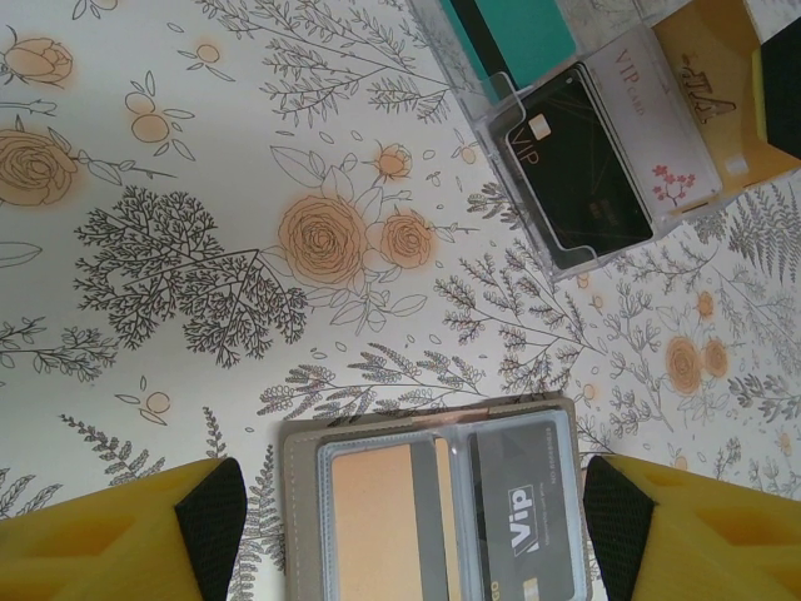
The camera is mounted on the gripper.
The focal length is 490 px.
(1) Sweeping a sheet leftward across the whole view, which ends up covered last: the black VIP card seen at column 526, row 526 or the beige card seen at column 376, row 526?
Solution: the beige card
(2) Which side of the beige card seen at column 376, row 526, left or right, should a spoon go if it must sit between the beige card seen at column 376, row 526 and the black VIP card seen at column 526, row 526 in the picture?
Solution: right
